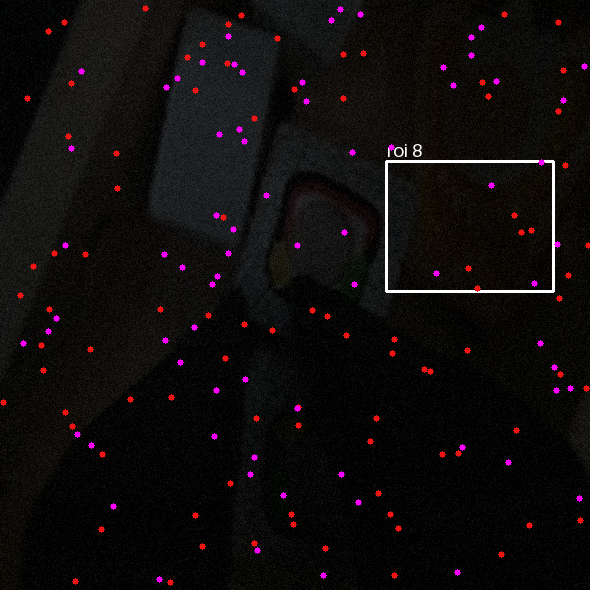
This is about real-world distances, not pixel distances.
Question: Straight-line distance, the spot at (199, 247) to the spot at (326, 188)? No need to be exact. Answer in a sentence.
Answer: The vector from the spot at (199, 247) to the spot at (326, 188) has a length of 4 cm.

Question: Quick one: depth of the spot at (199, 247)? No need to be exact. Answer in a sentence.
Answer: The spot at (199, 247) sits 16 cm from the camera.

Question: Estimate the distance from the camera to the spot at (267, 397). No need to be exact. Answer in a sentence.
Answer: The z-distance from the camera to the spot at (267, 397) is 14 cm.

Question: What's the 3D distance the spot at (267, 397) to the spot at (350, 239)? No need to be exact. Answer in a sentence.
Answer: The segment joining the spot at (267, 397) and the spot at (350, 239) has a length of 3 cm.

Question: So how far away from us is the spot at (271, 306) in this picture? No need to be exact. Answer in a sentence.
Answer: The camera sees the spot at (271, 306) at a depth of 14 cm.

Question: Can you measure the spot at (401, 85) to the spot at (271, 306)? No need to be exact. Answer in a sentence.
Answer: The spot at (401, 85) and the spot at (271, 306) sit about 6 cm from each other.

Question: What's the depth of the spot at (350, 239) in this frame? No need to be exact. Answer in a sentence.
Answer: From the viewpoint of this photo, the spot at (350, 239) is 14 cm away.

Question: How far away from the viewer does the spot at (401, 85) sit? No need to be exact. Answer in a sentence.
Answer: The camera sees the spot at (401, 85) at a depth of 16 cm.

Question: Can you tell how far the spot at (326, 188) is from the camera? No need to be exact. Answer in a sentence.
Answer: Relative to the camera, the spot at (326, 188) sits at a depth of 14 cm.

